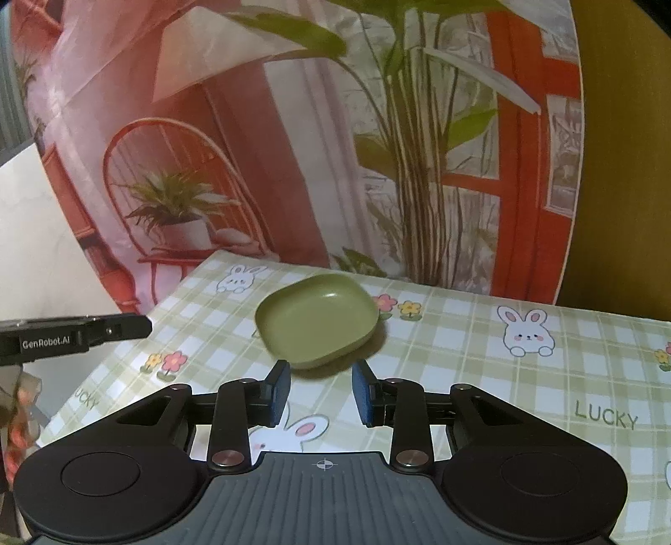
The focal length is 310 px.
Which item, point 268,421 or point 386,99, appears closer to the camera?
point 268,421

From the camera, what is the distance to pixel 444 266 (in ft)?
1.51

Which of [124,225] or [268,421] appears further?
[124,225]

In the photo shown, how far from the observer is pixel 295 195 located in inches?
19.32

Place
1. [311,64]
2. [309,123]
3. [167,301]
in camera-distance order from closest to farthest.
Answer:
1. [311,64]
2. [309,123]
3. [167,301]

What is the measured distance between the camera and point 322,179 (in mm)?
449

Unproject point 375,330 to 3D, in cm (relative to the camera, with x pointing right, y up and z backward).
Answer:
(7.0, -5.0, -39.6)

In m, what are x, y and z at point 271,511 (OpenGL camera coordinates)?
(-0.008, -0.037, -0.043)

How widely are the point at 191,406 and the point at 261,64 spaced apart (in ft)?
1.39

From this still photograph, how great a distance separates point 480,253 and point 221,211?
0.47 metres

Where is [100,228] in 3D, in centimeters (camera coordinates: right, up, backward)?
(-63.0, 18.0, -71.8)

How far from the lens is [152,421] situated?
70 millimetres

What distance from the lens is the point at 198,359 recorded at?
410 millimetres

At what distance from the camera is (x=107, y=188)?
1.989 ft

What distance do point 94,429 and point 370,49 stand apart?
40.5 centimetres

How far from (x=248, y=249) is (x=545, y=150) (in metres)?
0.56

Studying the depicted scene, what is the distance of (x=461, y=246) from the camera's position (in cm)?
42.0

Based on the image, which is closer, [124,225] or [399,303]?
[399,303]

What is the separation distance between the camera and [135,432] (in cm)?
5.8

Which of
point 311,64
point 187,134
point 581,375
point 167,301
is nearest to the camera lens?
point 581,375

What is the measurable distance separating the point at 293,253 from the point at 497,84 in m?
0.46

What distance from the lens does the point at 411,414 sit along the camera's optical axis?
2.93 inches

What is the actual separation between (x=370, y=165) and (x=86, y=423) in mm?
560
